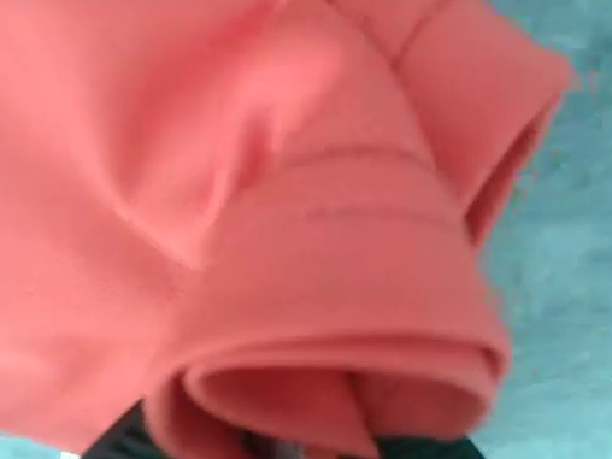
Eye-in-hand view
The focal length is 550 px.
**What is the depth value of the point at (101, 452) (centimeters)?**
8.4 cm

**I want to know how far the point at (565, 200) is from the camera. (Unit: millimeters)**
132 mm

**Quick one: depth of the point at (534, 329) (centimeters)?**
15.3 cm

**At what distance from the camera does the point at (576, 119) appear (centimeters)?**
12.1 cm

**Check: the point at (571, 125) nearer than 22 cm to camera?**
Yes

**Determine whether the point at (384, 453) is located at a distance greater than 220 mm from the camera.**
No

